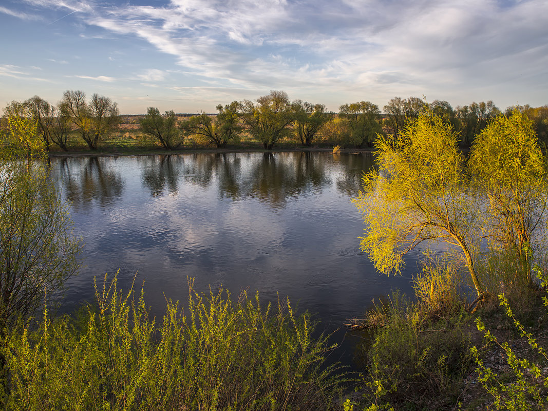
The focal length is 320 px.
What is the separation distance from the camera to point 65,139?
234ft

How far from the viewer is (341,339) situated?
12720 millimetres

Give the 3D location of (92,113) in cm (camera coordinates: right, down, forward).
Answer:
(-3956, -2016, 7144)

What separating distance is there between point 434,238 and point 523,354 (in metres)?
6.11

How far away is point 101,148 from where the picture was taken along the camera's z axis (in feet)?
246

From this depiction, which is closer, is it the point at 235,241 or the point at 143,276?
the point at 143,276

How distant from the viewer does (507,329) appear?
1101 cm

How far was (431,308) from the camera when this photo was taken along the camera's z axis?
506 inches

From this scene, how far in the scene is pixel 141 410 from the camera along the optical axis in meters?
5.82

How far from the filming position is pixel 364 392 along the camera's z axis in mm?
9762

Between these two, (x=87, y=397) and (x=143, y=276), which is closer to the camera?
(x=87, y=397)

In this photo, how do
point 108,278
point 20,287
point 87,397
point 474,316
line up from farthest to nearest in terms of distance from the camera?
point 108,278 → point 474,316 → point 20,287 → point 87,397

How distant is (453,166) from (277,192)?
2530 cm

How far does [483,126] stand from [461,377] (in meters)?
78.1

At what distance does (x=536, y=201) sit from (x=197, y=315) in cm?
1590

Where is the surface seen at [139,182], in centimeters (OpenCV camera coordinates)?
(-1842, -321, 4465)

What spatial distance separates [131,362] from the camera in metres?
6.64

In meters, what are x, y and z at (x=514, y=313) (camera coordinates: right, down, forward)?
(8.51, 3.82, 11.06)

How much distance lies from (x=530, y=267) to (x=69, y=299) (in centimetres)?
2074

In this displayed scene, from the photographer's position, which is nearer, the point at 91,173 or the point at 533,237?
the point at 533,237

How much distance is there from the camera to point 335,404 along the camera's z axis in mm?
8974

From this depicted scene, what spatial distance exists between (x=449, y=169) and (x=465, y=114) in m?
73.0

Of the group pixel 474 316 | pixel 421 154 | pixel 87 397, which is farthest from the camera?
pixel 421 154
